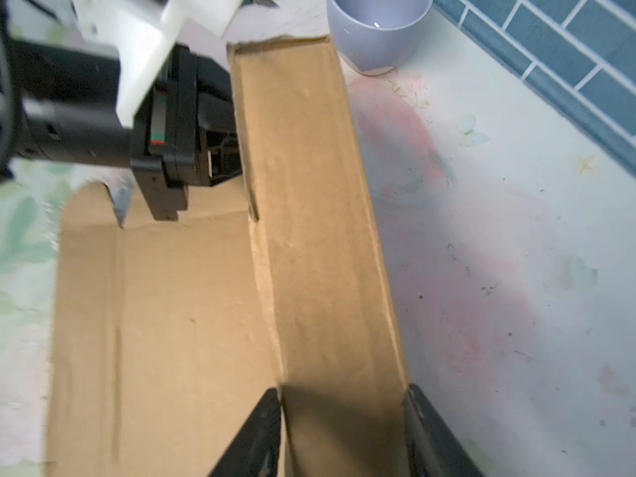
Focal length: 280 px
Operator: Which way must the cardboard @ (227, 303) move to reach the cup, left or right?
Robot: right
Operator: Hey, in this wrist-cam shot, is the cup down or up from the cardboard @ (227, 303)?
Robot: up
